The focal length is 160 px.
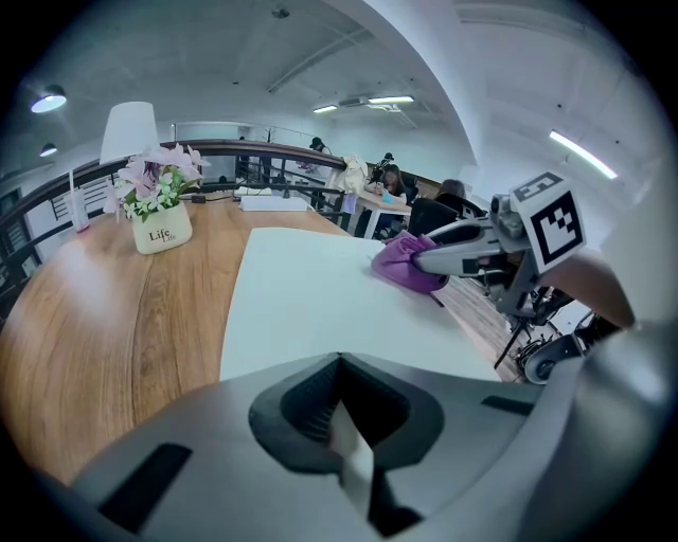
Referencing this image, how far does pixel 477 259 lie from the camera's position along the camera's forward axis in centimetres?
13.5

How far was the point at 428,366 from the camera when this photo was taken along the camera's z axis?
12.8cm

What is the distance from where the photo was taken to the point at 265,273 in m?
0.16

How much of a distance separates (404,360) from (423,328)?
44mm

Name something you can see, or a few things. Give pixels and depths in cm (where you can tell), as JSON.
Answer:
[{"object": "counter", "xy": [107, 317]}, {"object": "flower pot", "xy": [161, 217]}, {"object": "cloth", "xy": [408, 265], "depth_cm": 19.6}, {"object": "sheet", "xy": [317, 308], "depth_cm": 14.6}]

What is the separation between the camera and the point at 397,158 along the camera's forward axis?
3612mm

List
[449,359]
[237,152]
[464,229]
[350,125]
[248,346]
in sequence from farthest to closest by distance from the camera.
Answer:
[350,125]
[237,152]
[464,229]
[449,359]
[248,346]

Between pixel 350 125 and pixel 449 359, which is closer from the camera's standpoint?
pixel 449 359

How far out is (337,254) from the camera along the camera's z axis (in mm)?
220

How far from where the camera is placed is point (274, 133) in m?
3.66

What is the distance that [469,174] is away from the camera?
267.3 cm

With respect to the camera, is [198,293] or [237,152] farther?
[237,152]

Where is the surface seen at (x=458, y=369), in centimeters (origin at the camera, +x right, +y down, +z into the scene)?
(12.5, 10.1, 12.9)

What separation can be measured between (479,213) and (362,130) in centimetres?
511.8

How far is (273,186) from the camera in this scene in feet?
2.59

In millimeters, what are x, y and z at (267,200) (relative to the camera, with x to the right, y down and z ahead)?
(-245, -251, 497)

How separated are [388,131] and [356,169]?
4.21 metres

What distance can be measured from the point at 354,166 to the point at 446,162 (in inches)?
144.42
